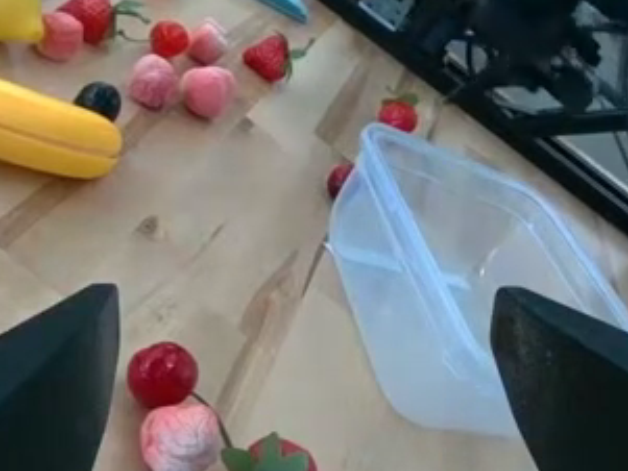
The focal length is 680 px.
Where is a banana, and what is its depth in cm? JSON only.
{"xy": [3, 119], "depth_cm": 33.0}
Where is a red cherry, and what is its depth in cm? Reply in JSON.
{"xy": [161, 369], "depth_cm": 28.5}
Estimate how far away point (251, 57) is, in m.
0.63
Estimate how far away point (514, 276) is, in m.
0.47
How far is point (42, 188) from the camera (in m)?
0.36
